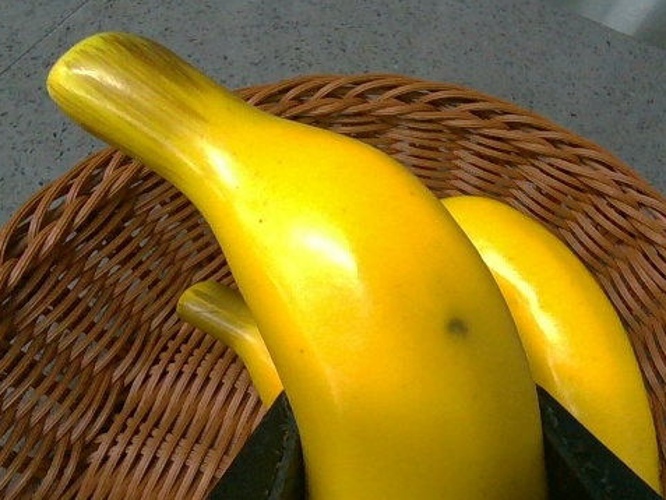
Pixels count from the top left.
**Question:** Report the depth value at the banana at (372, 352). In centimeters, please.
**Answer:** I'd say 7.2 cm.

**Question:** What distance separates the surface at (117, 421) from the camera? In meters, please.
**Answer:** Somewhere near 0.193 m.

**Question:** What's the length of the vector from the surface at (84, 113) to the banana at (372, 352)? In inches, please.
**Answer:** About 2.4 in apart.

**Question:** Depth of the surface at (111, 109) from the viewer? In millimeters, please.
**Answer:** I'd say 91 mm.

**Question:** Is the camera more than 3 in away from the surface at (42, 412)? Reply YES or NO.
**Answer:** YES

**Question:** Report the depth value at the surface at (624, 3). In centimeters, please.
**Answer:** Estimated at 36.6 cm.

